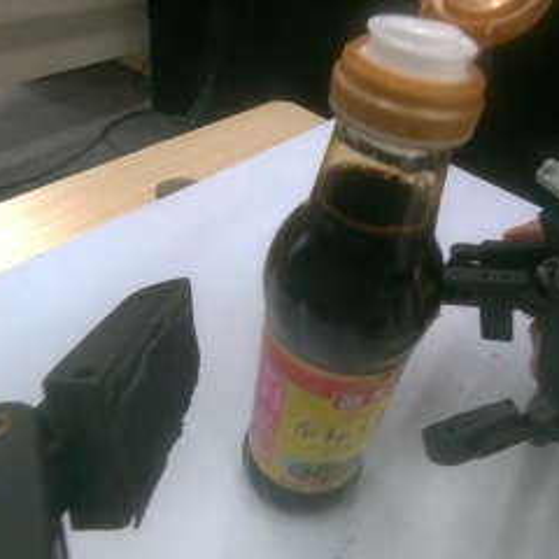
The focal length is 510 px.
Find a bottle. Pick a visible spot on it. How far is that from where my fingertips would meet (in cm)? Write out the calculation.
Where the fingertips would meet: pixel (362, 313), depth: about 11.4 cm
Bottle: pixel (355, 255), depth: about 15.5 cm
Forward = object depth - fingertip depth = 15.5 - 11.4 = 4.1 cm
Right of the fingertips: about 0.1 cm
Down from the fingertips: about -1.5 cm
Straight-line distance = sqrt(forward^2 + right^2 + down^2) = sqrt(4.1^2 + 0.1^2 + (-1.5)^2) = 4.4 cm
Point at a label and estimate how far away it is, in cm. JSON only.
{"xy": [320, 408], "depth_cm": 19.3}
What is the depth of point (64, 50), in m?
1.47
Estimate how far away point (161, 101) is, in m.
1.68
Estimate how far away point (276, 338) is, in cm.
18.5
